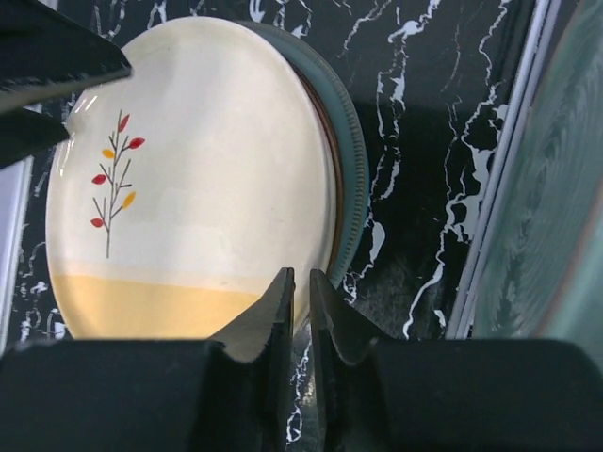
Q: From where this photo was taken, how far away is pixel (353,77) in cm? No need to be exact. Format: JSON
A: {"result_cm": 25}
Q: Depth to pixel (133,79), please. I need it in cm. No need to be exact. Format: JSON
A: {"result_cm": 22}
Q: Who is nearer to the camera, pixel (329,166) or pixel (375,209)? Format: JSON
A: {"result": "pixel (329,166)"}
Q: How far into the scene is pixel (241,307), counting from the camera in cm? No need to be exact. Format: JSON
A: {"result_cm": 18}
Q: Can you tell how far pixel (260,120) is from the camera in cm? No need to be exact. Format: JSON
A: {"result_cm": 18}
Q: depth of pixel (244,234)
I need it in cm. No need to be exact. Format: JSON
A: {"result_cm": 18}
